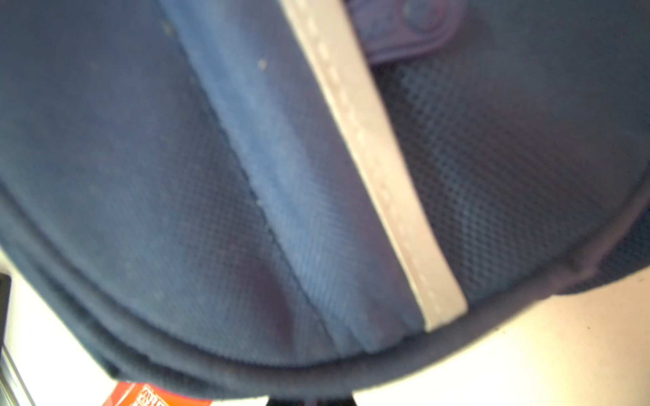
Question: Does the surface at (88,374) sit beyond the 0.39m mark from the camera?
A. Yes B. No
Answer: B

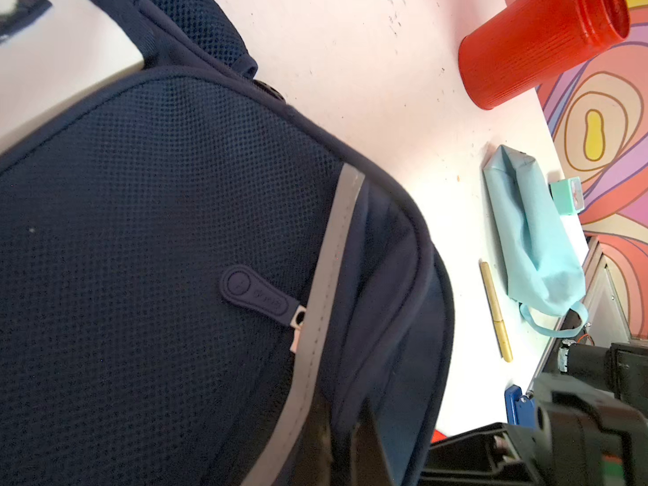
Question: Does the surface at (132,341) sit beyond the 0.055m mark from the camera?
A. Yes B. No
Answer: A

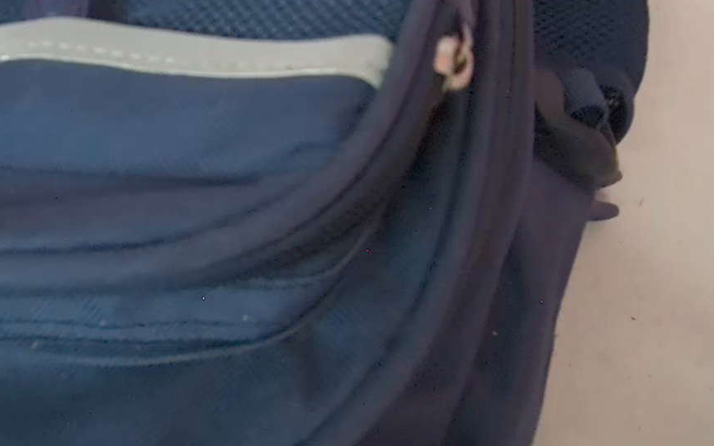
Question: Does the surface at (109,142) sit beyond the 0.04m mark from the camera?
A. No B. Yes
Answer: B

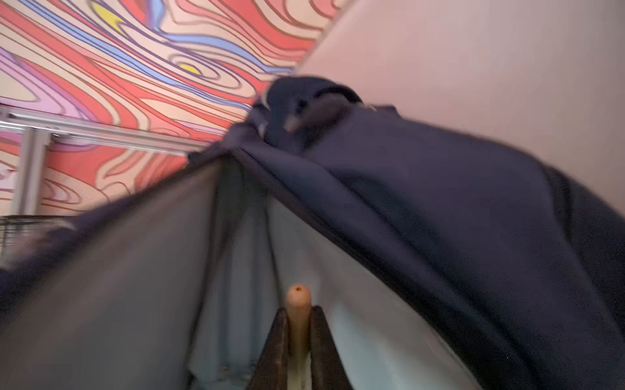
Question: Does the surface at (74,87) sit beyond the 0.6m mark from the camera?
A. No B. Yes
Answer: A

